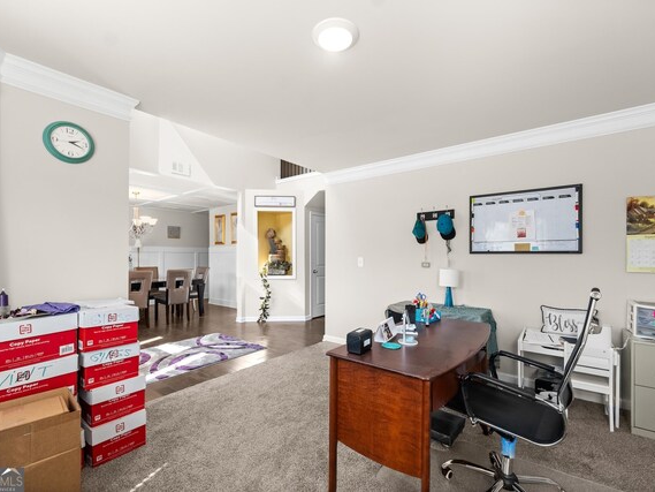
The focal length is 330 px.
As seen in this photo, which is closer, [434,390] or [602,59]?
[434,390]

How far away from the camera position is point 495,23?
1.75 meters

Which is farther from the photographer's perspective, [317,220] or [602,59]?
[317,220]

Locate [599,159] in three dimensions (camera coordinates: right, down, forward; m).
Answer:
(2.40, -0.76, 2.99)

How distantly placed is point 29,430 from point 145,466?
0.74 m

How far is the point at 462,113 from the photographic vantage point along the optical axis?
285 centimetres

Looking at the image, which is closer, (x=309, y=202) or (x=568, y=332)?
(x=568, y=332)

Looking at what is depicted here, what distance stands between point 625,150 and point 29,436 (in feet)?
14.6

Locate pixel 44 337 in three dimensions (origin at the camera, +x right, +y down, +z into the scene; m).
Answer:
(-1.56, 0.50, 1.79)

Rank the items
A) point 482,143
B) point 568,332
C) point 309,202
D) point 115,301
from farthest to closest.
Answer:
point 309,202, point 482,143, point 568,332, point 115,301

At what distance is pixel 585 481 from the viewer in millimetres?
1930

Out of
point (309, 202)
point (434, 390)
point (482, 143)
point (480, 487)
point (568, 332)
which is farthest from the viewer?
point (309, 202)

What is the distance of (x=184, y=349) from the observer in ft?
14.0

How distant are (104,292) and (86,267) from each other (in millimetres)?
218

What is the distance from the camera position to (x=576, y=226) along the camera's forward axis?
10.1 ft

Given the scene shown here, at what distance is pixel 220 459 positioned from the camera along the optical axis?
205cm

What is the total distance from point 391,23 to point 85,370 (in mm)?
2605

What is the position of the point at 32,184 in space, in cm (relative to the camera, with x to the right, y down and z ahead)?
(-192, -40, 211)

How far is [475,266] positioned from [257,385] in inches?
101

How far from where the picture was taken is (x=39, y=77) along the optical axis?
2.11 metres

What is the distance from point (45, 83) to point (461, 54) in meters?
2.66

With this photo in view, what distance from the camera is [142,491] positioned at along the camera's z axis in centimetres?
176

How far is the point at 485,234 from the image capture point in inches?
139
